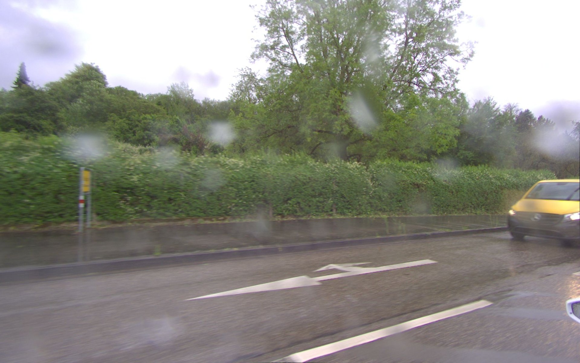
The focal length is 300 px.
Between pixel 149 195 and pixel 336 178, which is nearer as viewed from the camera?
pixel 149 195

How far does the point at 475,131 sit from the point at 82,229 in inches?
978

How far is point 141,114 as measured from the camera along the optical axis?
157 feet

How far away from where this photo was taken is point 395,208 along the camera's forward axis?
47.1 ft

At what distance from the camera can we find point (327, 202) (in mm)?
12687

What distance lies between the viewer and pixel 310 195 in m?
12.6

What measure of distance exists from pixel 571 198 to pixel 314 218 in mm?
8200

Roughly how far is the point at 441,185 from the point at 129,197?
14.2m

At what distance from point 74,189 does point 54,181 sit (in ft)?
1.75

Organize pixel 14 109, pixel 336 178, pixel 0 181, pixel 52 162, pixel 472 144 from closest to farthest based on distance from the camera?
pixel 0 181
pixel 52 162
pixel 336 178
pixel 472 144
pixel 14 109

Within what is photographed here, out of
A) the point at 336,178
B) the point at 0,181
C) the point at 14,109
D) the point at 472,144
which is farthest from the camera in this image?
the point at 14,109

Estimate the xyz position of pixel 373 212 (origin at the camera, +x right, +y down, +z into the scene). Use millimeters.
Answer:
(3737, 1271, 13608)

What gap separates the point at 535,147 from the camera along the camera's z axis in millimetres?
33795

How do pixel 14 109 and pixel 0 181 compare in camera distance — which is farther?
pixel 14 109

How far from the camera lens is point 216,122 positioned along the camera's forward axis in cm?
6664

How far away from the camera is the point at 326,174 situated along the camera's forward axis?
12803 millimetres

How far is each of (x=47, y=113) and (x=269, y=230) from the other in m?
37.7

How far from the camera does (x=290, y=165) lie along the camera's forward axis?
12341 mm

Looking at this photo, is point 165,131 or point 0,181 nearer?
point 0,181

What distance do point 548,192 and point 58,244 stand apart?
14.6 meters

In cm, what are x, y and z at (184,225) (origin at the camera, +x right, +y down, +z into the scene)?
(-372, 138, 1025)

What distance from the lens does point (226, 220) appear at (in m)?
10.8

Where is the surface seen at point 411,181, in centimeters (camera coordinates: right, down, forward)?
(591, -9, 1472)
